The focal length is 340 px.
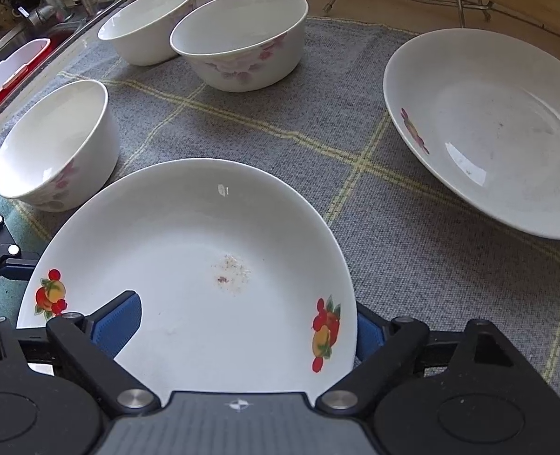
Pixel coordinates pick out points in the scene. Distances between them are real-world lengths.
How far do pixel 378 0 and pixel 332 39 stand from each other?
10.3 centimetres

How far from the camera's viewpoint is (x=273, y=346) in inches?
6.01

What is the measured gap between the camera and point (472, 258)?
6.35 inches

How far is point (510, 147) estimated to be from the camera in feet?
0.605

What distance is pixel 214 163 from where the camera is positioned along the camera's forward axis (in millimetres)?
176

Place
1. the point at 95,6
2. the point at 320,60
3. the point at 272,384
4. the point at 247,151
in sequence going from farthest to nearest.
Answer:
the point at 95,6 → the point at 320,60 → the point at 247,151 → the point at 272,384

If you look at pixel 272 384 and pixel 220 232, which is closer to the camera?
pixel 272 384

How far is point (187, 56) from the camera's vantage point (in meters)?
0.209

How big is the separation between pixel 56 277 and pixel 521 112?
1.070ft

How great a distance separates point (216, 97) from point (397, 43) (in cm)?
16.3

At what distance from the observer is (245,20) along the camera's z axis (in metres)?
0.258

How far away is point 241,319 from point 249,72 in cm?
16.1

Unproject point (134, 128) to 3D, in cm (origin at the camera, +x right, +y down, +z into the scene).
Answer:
(-11.9, -8.3, 26.1)

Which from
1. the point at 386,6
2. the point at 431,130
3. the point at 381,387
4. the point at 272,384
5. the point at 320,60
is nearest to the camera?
the point at 381,387

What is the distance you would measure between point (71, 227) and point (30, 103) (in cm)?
28.4

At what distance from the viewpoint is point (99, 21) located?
1.464 ft

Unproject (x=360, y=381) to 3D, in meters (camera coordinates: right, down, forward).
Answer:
(0.017, 0.031, 0.064)

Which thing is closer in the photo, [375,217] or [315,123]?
[375,217]

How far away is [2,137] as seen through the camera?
0.308m

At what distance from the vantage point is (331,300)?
0.457ft

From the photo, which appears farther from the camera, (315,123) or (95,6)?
(95,6)

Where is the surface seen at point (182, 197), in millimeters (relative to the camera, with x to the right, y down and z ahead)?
(-54, -16, 186)

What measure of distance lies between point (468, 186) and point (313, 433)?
6.67 inches
